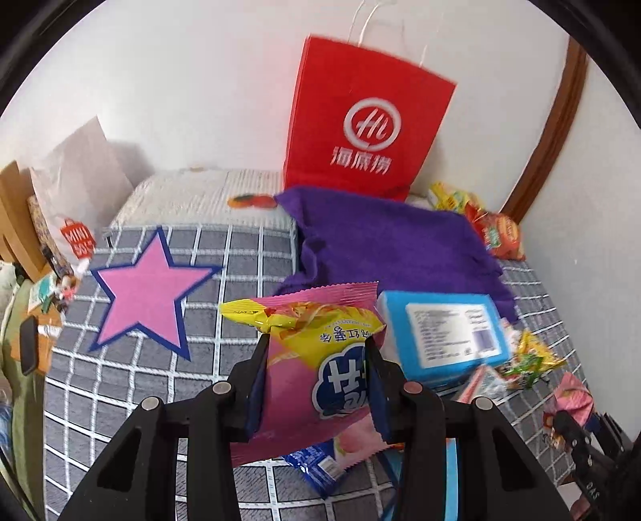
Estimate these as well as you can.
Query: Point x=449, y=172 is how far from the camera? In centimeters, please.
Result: 50.0 cm.
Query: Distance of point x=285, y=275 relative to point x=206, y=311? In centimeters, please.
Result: It comes to 10.0 cm.
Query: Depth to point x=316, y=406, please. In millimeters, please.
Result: I'd estimate 86 mm.
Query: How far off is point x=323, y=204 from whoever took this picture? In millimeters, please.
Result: That's 361 mm.
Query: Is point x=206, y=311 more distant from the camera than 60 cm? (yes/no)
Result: No.
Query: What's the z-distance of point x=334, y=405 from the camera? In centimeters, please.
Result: About 8.8 cm.
